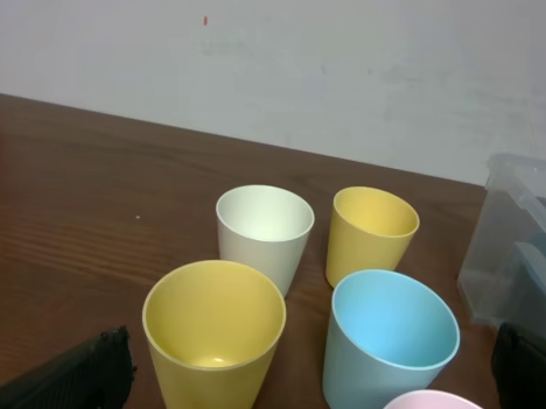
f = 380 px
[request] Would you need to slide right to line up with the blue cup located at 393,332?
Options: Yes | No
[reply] Yes
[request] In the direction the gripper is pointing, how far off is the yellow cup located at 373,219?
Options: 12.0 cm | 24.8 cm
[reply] 24.8 cm
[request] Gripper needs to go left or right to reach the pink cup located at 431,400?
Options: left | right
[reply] right
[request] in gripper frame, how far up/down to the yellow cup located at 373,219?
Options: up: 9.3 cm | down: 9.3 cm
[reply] down: 9.3 cm
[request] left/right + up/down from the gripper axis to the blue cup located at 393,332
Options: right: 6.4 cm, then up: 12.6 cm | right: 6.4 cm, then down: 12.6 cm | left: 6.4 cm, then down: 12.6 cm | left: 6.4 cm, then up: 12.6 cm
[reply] right: 6.4 cm, then down: 12.6 cm
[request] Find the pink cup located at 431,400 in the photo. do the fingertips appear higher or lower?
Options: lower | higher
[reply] higher
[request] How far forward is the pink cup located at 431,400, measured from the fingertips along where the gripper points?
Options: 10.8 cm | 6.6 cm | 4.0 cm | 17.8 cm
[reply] 6.6 cm
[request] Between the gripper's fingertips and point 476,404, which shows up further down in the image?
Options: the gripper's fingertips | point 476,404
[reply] point 476,404
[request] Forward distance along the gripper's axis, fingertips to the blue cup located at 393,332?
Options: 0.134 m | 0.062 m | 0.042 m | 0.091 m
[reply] 0.134 m
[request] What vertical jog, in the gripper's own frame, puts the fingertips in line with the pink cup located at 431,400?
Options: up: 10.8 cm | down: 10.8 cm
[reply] down: 10.8 cm
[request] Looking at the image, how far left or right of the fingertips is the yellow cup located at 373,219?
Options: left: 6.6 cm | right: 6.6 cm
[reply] right: 6.6 cm
